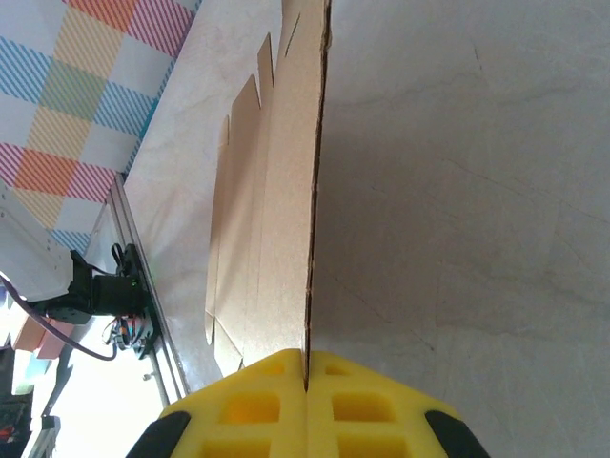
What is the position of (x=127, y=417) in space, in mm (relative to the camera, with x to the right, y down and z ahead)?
(-260, 280, 557)

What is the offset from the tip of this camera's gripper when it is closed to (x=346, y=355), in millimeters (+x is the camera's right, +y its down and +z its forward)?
(34, 63, 200)

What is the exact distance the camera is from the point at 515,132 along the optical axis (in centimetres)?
22.9

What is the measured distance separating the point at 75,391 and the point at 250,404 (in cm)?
86.2

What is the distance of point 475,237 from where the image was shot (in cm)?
23.7

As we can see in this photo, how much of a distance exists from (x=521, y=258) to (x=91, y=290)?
53.0 cm

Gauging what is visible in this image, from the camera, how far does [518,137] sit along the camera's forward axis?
22.7 centimetres

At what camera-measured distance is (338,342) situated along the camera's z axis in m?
0.300

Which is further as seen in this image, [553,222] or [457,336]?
[457,336]

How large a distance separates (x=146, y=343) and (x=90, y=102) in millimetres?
451

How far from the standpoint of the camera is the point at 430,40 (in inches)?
11.16

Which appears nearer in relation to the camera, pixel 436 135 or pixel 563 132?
pixel 563 132

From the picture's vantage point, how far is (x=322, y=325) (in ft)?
1.038

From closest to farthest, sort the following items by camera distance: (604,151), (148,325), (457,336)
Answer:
1. (604,151)
2. (457,336)
3. (148,325)

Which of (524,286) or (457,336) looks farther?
(457,336)

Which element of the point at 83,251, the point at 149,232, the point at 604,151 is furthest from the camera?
the point at 83,251

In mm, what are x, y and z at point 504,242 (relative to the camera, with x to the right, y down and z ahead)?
(123, 7, 224)

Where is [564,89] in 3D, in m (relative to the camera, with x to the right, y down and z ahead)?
(0.152, -0.081, 0.213)

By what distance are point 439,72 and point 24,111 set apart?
2.252 feet

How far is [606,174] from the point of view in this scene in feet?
0.635

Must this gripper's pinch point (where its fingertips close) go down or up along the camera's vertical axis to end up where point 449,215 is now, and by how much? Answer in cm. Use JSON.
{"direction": "up", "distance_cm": 4.5}

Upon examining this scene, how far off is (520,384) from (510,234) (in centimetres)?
8.5

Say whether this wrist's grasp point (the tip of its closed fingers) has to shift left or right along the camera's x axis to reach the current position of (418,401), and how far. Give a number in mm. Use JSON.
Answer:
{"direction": "right", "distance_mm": 20}

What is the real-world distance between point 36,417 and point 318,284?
96.1cm

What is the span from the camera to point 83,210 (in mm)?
799

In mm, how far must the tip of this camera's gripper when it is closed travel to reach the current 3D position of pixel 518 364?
172

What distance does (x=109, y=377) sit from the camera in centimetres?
63.6
